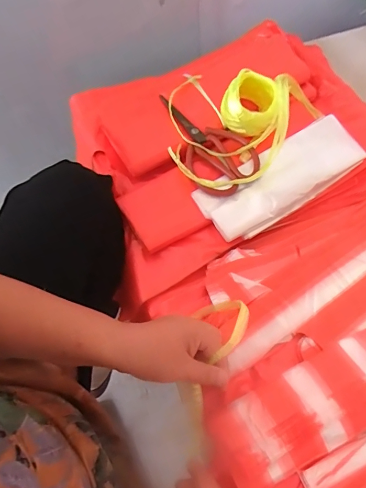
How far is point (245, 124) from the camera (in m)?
0.533
